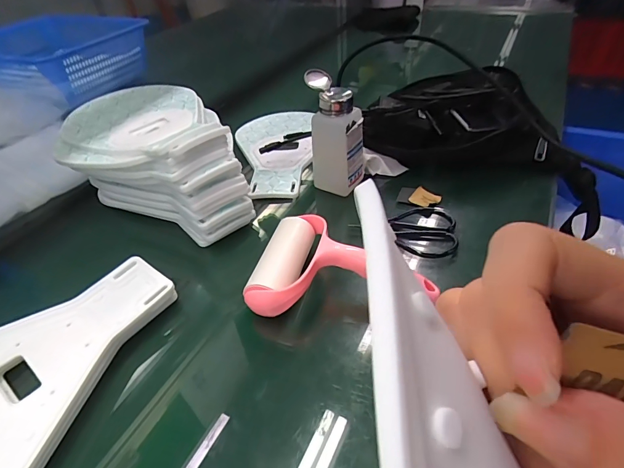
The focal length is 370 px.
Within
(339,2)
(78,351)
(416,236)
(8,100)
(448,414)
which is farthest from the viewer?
(339,2)

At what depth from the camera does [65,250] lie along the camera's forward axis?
21.11 inches

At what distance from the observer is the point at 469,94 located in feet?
1.632

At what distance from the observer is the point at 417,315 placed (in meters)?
0.089

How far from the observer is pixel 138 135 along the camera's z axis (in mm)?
469

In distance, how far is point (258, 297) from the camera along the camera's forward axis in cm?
34.0

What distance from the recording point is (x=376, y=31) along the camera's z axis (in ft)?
3.618

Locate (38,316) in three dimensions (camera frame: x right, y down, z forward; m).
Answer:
(-0.262, 0.079, 0.358)

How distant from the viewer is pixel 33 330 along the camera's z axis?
1.137ft

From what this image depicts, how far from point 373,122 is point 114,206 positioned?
14.65 inches

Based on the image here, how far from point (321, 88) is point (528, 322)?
407 mm

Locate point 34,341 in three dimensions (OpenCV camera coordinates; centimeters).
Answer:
(-25.1, 9.7, 33.8)

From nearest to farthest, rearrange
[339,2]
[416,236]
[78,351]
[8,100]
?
[78,351], [416,236], [8,100], [339,2]

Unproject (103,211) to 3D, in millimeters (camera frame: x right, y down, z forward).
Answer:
(-292, -32, 523)

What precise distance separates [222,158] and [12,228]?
327 mm

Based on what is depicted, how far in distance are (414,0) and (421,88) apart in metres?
0.998

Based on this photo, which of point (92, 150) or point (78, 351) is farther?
point (92, 150)

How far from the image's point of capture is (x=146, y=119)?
19.18 inches

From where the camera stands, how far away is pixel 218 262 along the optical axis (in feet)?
1.540

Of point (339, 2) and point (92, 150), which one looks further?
point (339, 2)

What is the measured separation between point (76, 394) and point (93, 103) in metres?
0.385

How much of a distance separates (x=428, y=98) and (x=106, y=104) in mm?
441

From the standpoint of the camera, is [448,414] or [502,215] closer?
[448,414]
